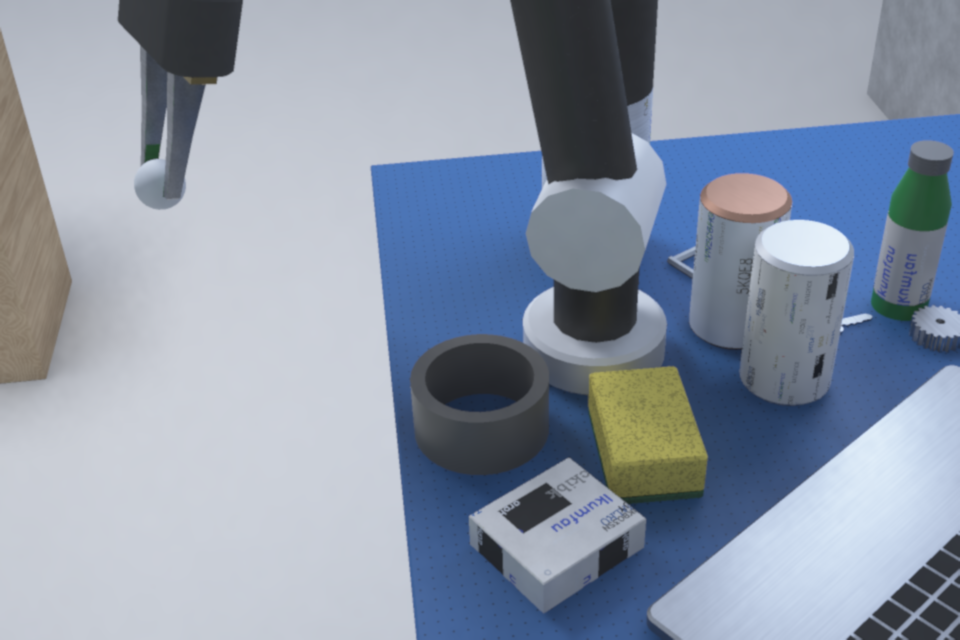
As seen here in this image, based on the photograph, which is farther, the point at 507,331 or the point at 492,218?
the point at 492,218

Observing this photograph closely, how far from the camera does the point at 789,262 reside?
2.655 feet

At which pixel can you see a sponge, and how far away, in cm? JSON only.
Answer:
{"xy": [646, 435], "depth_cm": 80.2}

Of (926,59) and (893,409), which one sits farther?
(926,59)

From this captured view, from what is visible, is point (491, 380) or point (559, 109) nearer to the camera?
point (559, 109)

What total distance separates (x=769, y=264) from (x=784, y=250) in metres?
0.015

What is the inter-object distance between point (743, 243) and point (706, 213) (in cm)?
3.4

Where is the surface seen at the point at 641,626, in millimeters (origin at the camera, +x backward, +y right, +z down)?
(-722, 96, 183)

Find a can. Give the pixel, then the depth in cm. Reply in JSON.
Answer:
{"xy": [795, 311], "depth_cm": 82.3}

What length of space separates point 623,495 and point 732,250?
0.203 metres

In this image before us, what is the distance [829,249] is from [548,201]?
0.635 ft

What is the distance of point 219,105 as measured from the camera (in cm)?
320.2

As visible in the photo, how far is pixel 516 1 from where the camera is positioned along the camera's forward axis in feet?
2.483

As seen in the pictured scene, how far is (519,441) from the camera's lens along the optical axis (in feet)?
2.698

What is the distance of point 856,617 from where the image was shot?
0.708m

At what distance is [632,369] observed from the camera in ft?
2.892

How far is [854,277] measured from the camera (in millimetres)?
1004

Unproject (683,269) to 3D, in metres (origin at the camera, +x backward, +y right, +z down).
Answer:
(-1.013, 0.170, -0.042)

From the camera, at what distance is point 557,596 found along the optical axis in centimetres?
73.2
